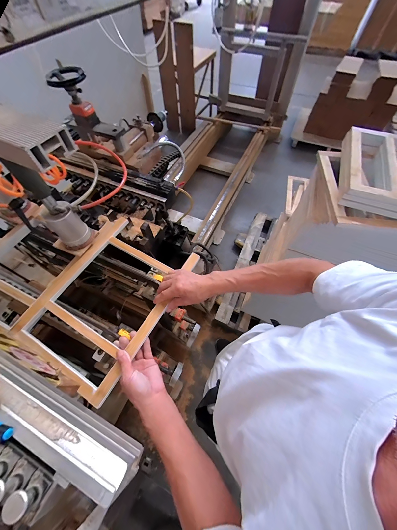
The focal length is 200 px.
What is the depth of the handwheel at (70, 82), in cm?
64.2
